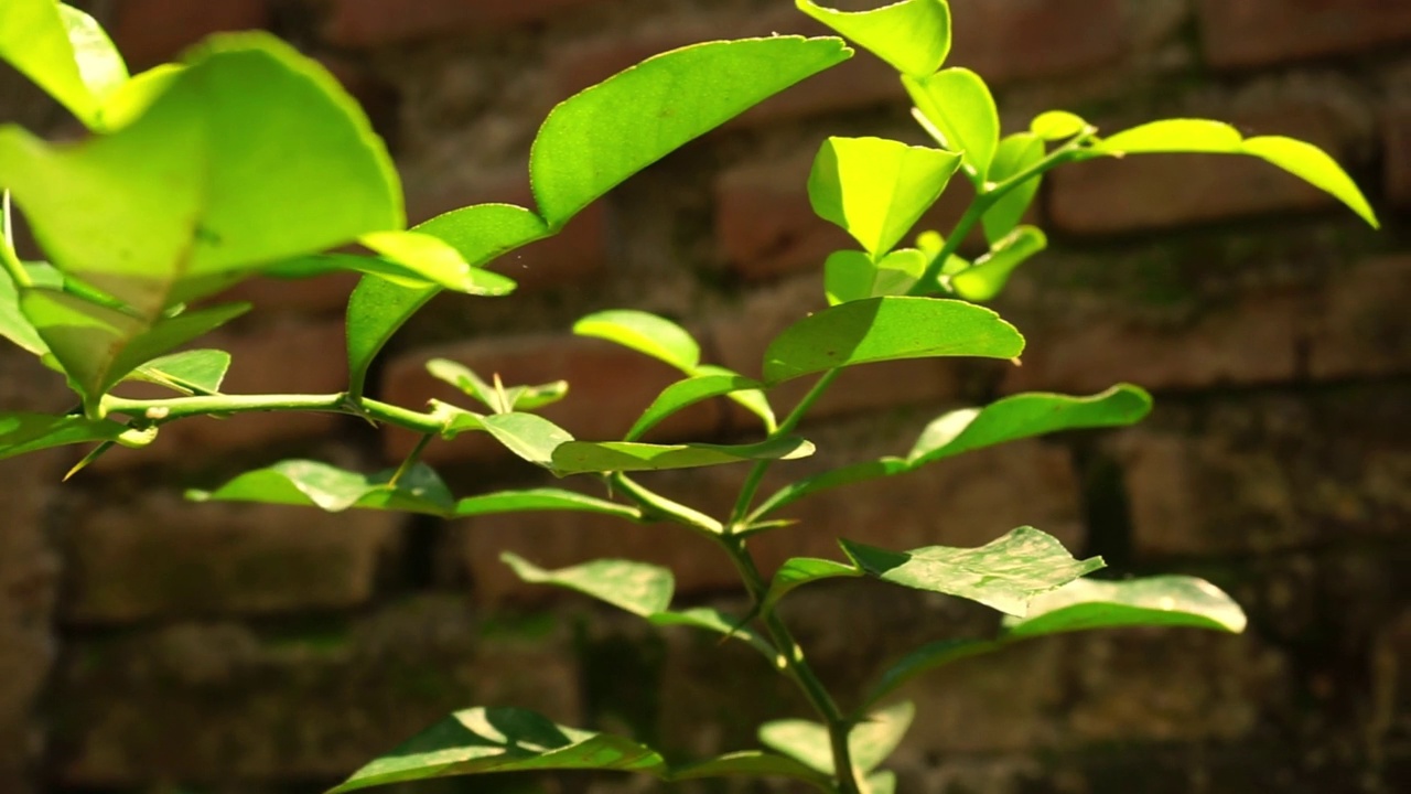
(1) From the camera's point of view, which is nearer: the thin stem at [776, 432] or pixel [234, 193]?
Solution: pixel [234, 193]
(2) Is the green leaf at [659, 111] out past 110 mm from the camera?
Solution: yes
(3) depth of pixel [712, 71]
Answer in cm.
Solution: 25.6 cm
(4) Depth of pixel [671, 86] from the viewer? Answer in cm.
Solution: 25.8 cm
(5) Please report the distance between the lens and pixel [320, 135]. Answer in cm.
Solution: 20.7 cm
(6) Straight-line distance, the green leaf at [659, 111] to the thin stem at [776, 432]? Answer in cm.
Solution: 6.2 cm
